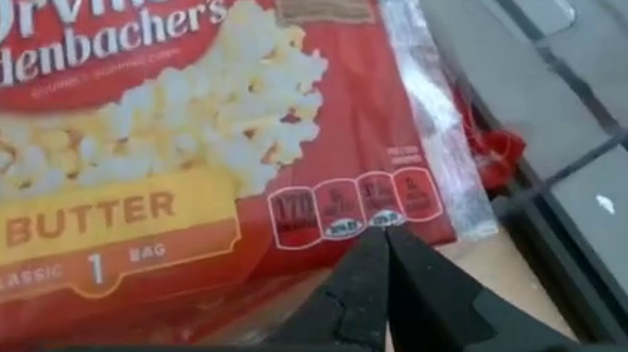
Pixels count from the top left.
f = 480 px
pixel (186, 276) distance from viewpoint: 105 millimeters
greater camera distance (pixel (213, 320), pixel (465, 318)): Pixel (213, 320)
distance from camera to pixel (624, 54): 1564 millimeters
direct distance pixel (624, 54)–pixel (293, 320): 1884 millimeters
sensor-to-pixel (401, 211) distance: 116 millimeters
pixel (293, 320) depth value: 64 millimeters
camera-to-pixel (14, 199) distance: 104 millimeters
